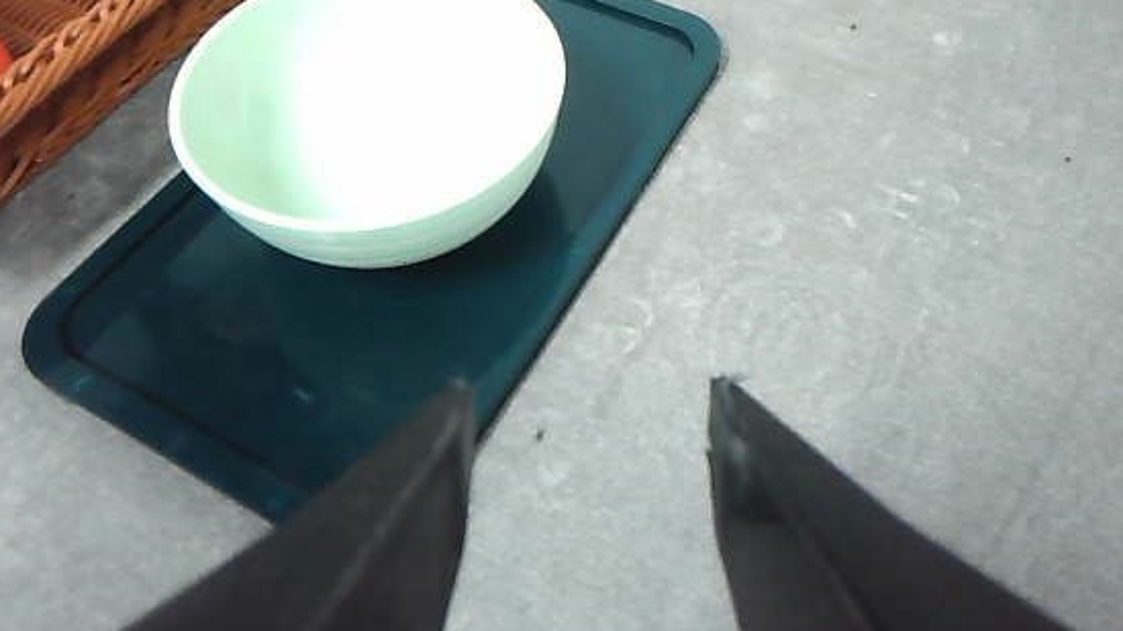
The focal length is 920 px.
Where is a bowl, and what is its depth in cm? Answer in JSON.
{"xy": [368, 109], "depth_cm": 36.7}
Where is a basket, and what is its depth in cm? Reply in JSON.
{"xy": [90, 17], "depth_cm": 34.5}
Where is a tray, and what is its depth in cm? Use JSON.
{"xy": [258, 364], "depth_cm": 31.5}
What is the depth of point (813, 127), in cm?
38.6
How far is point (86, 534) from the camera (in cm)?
28.4
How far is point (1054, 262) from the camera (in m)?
0.342
